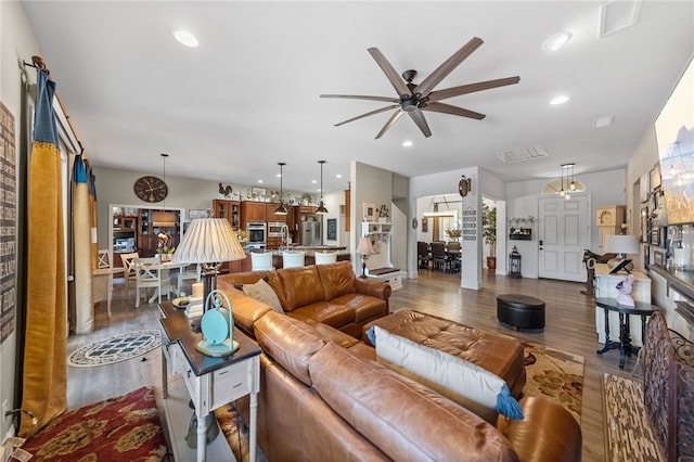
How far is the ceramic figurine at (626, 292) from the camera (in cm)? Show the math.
Opposite edges: (629, 274), (630, 307)
Physical size ≈ 35.2 cm
Size in the image = √((630 - 629)² + (307 - 274)²) = 33 px
Focal length ≈ 270 px
Distance = focal length × physical size / size in the image = 270 × 35.2 / 33 = 288.0 cm
